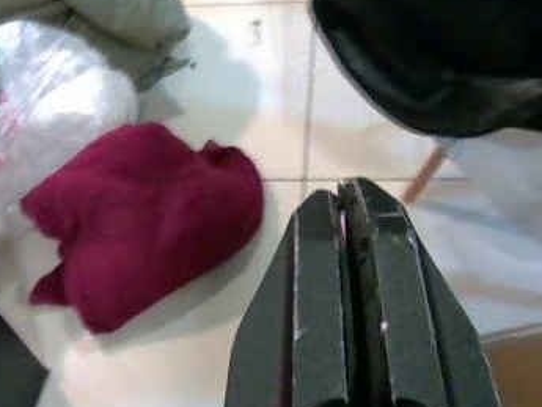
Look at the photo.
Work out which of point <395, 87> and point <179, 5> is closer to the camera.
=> Point <395, 87>.
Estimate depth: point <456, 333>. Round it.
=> 0.08 metres.
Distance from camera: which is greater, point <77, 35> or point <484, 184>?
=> Point <77, 35>.
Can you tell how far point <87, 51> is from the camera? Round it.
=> 1.01 metres.
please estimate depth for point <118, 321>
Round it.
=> 0.94 metres.
